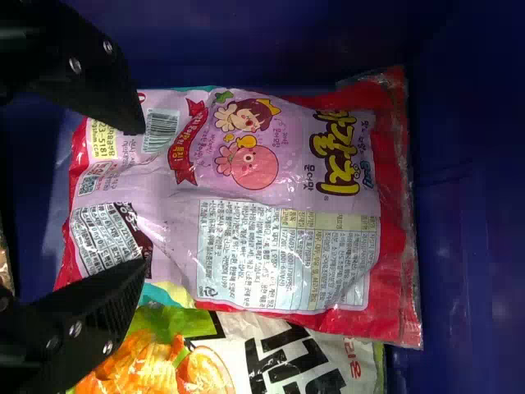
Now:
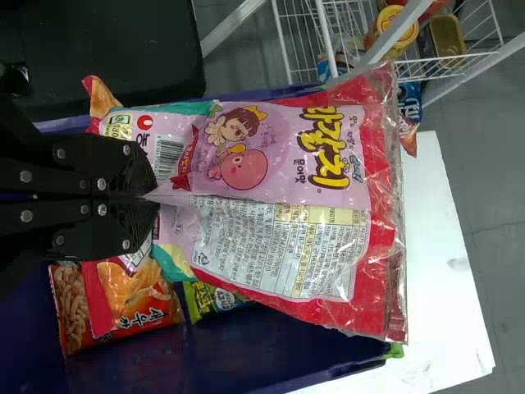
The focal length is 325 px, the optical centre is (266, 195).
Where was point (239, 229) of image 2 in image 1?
moved
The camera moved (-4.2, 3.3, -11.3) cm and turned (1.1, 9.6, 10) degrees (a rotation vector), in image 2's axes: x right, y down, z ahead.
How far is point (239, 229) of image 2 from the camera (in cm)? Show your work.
Same point in image 1: it moved, so can't triangulate
Depth ≈ 16.4 cm
